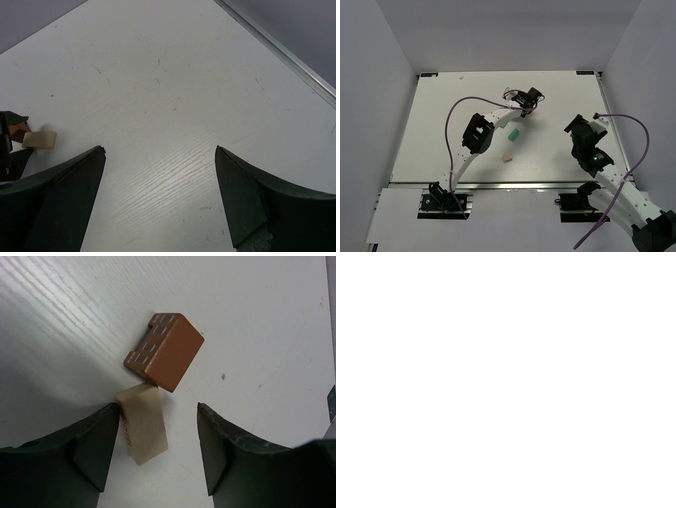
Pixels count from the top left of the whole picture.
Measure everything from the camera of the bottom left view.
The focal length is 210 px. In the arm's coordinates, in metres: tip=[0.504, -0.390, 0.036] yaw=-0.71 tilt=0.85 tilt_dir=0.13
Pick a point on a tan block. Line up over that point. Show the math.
Tan block: at (143, 424)
Going straight down, the gripper lands at: (154, 405)
Gap right in the image ~ -0.009 m
Gap up in the image ~ -0.012 m
Image right, in the arm's axes = (cos(yaw), sin(yaw)) = (cos(-0.71), sin(-0.71)) = (0.758, -0.652)
Image up, in the arm's axes = (-sin(yaw), cos(yaw)) = (0.652, 0.758)
Move = gap right * image right + gap up * image up = -0.009 * (0.758, -0.652) + (-0.012) * (0.652, 0.758) = (-0.015, -0.003) m
New position = tip + move = (0.504, -0.390) + (-0.015, -0.003) = (0.489, -0.393) m
Distance to move = sqrt((-0.015)**2 + (-0.003)**2) = 0.015 m
Lined up before moving (within 0.02 m)? 0.015 < 0.02, so yes
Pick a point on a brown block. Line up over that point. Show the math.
Brown block: at (165, 351)
Going straight down, the gripper lands at: (154, 405)
Gap right in the image ~ 0.000 m
Gap up in the image ~ 0.042 m
Image right, in the arm's axes = (cos(yaw), sin(yaw)) = (cos(-0.71), sin(-0.71)) = (0.758, -0.652)
Image up, in the arm's axes = (-sin(yaw), cos(yaw)) = (0.652, 0.758)
Move = gap right * image right + gap up * image up = 0.000 * (0.758, -0.652) + 0.042 * (0.652, 0.758) = (0.027, 0.032) m
New position = tip + move = (0.504, -0.390) + (0.027, 0.032) = (0.531, -0.358) m
Distance to move = sqrt(0.027**2 + 0.032**2) = 0.042 m
Lined up before moving (within 0.02 m)? 0.042 >= 0.02, so no
